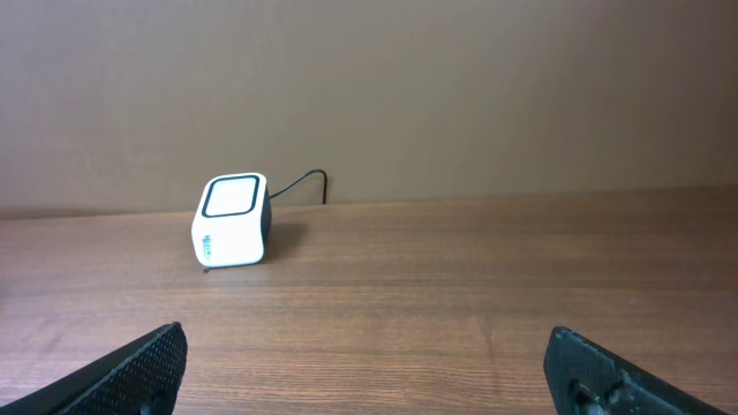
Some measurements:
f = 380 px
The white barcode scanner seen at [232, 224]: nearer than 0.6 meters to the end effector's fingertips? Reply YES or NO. YES.
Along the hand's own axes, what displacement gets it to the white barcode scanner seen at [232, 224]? Left by 0.171 meters, down by 0.146 meters, forward by 0.347 meters.
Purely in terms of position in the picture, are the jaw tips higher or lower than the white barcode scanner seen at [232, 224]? Lower.
